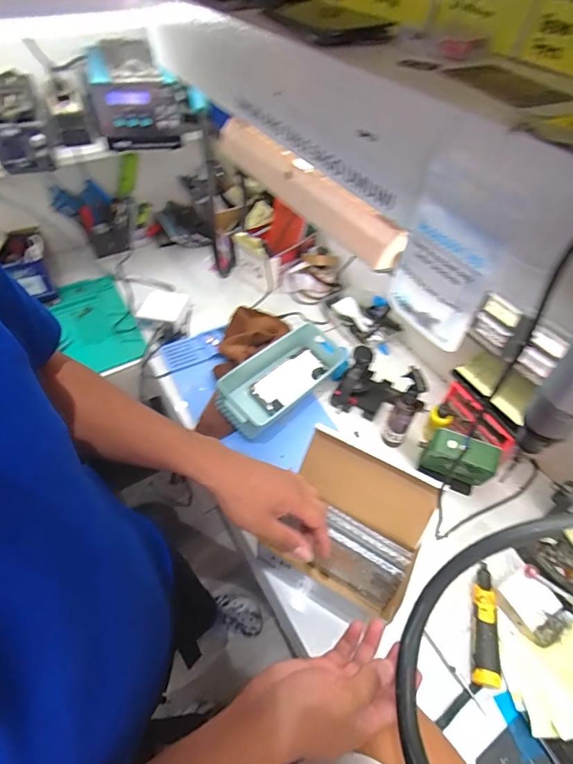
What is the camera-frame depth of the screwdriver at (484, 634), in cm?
52.8
